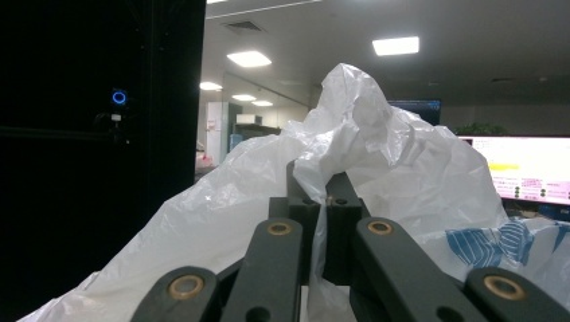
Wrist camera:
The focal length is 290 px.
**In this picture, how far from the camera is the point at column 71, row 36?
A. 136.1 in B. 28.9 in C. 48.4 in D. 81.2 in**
C

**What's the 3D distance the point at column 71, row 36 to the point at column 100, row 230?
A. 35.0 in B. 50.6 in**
A

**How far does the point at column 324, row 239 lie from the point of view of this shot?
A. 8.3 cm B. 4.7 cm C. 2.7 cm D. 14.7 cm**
A

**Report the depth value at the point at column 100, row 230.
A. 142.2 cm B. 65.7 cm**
A

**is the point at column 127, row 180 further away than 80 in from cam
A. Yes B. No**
B

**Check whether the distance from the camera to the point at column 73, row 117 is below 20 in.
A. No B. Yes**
A

